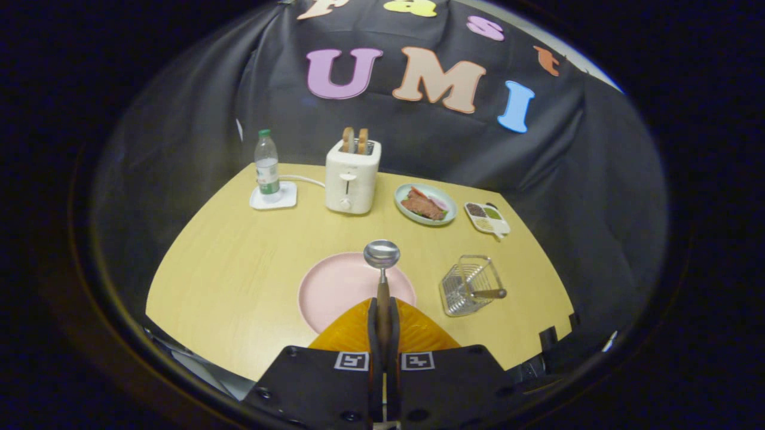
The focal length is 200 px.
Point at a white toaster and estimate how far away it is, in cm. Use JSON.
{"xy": [352, 176], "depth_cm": 41.3}
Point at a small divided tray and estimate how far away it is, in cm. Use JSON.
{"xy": [487, 217], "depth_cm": 61.9}
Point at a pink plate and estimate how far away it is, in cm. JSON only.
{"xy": [334, 286], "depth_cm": 32.5}
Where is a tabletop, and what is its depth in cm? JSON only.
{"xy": [239, 268], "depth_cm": 30.3}
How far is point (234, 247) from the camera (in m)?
0.336
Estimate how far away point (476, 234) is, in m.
0.552
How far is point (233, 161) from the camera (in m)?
0.667
